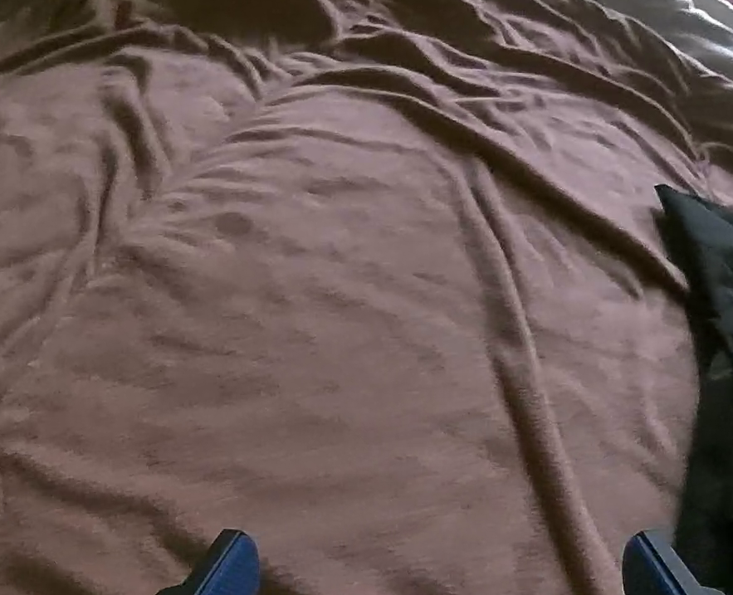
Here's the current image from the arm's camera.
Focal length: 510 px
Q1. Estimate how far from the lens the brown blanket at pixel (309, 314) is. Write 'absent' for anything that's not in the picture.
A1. 0.207 m

